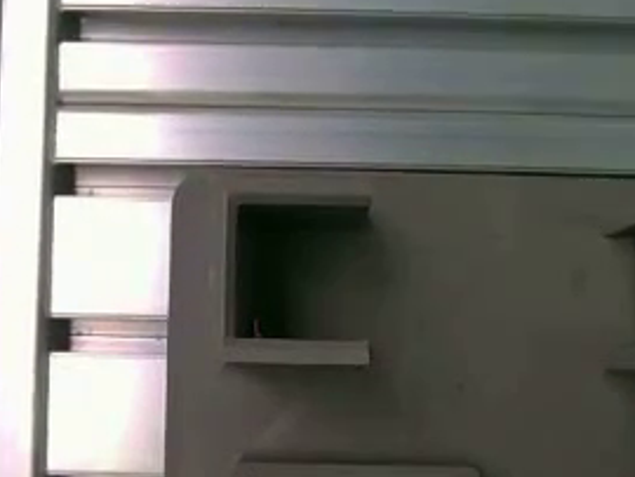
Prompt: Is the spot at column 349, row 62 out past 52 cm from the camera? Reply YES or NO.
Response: NO

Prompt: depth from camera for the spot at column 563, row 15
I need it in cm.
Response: Looks like 24.7 cm.

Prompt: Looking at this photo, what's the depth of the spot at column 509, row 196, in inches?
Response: Roughly 9.3 in from the viewpoint.

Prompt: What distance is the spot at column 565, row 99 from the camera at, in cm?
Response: 24.5 cm, roughly.

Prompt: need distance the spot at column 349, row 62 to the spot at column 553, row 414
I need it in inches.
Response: Estimated: 4.1 in.

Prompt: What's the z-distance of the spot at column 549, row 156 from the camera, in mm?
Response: Approximately 243 mm.

